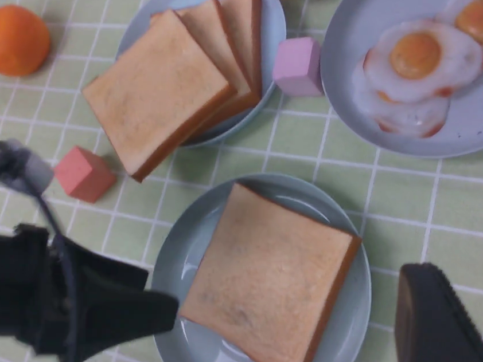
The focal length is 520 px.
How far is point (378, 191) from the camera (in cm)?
41.1
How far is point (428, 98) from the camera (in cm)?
40.7
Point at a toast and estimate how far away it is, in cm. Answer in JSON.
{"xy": [276, 261], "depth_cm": 39.7}
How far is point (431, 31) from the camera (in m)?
0.41
